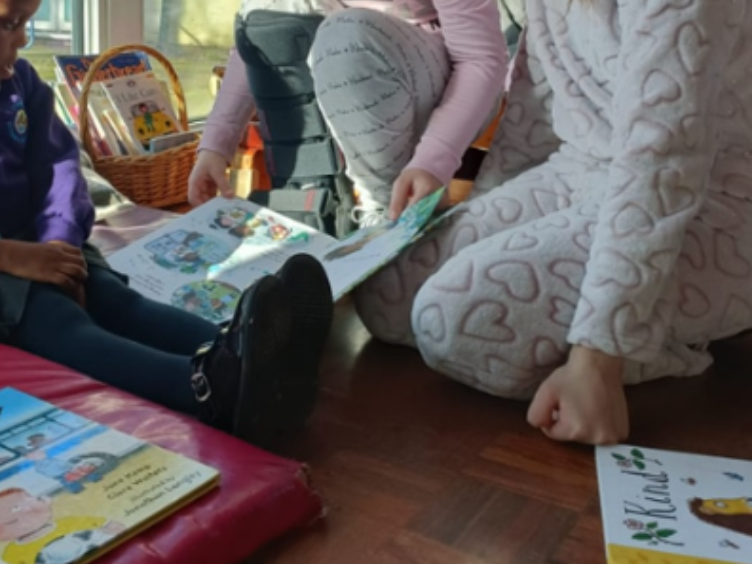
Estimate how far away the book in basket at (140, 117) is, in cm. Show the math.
Opposite edges: (112, 79), (148, 151)
Physical span ≈ 16.3 cm
Span in pixels = √((148 − 112)² + (151 − 79)²) = 80 px
Focal length ≈ 960 px
Depth = focal length × physical span / span in pixels = 960 × 16.3 / 80 = 195.6 cm
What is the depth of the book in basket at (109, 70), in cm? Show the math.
Opposite edges: (55, 73), (152, 69)
Physical span ≈ 19.4 cm
Span in pixels = √((152 − 55)² + (73 − 69)²) = 97 px
Depth = focal length × physical span / span in pixels = 960 × 19.4 / 97 = 192.0 cm
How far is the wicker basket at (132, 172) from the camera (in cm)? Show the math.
Opposite edges: (114, 46), (160, 208)
Physical span ≈ 31.5 cm
Span in pixels = √((160 − 114)² + (208 − 46)²) = 168 px
Depth = focal length × physical span / span in pixels = 960 × 31.5 / 168 = 180.0 cm
